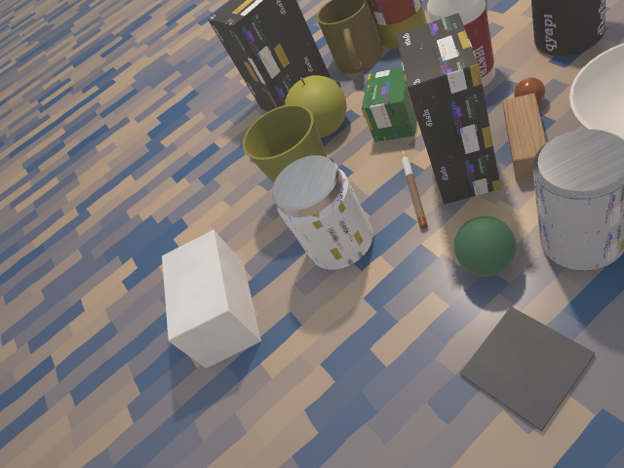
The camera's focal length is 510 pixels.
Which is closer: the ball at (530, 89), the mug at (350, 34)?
the ball
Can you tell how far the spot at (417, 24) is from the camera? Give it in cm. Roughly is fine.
75 centimetres
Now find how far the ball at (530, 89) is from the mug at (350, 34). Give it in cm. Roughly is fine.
27 centimetres
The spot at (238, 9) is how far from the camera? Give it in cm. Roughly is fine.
68 centimetres
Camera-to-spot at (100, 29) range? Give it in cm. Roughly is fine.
131 centimetres
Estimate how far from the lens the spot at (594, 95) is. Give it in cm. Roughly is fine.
54 centimetres
